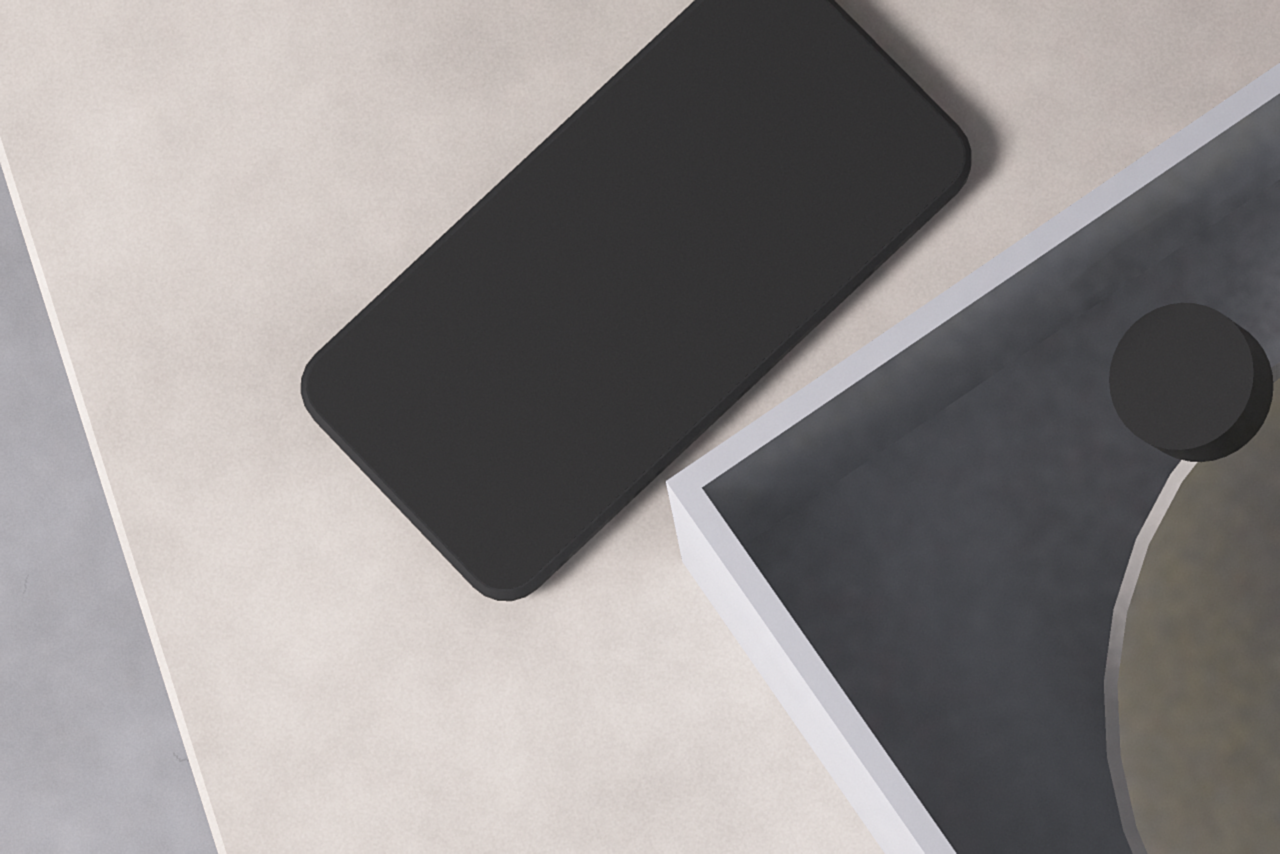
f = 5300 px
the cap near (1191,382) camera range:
1.16 m.
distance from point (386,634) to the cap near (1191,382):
0.21 m.
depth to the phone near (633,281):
1.24 m.
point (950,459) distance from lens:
1.24 m.
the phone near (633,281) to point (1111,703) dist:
0.16 m.
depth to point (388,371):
1.24 m.
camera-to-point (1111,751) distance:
1.16 m.
